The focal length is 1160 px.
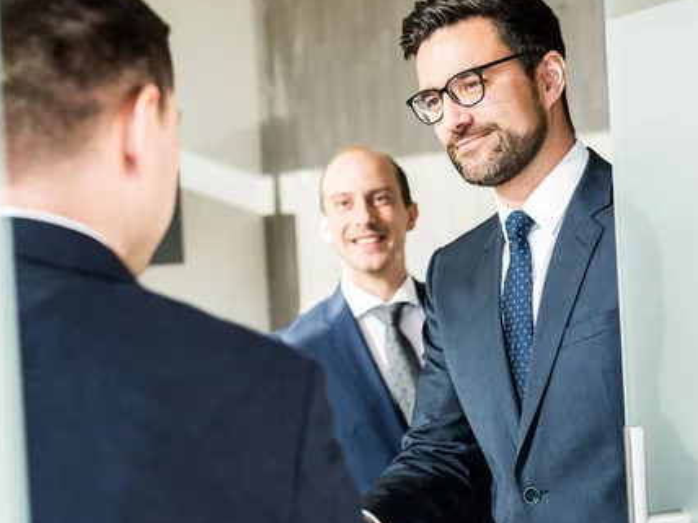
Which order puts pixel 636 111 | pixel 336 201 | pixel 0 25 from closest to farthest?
pixel 0 25
pixel 336 201
pixel 636 111

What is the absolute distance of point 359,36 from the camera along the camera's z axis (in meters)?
1.59

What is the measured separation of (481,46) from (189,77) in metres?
0.53

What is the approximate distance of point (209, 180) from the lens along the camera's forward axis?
1.39 metres

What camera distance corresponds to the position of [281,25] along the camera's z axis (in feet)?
4.96

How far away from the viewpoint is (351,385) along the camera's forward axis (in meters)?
1.54

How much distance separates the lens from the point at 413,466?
164 centimetres

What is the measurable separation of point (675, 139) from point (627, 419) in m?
0.46

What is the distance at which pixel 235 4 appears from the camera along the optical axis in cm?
147

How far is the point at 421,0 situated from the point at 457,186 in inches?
10.6

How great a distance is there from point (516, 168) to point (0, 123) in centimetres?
81

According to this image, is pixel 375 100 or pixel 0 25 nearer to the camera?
pixel 0 25

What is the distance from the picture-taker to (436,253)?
166 centimetres

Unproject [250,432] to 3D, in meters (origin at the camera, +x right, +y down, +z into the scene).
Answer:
(-0.11, 0.19, 1.29)

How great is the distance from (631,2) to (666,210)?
0.34m

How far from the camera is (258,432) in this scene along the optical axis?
4.23 feet

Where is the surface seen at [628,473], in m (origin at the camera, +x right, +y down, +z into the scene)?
(0.43, 0.32, 1.79)

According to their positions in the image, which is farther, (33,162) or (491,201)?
(491,201)

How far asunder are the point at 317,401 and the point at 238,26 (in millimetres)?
480

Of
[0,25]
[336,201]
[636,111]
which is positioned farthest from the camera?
[636,111]

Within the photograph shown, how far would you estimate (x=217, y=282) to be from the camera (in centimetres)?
137

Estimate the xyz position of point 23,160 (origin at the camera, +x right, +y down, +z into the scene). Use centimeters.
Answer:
(-34, -11, 122)
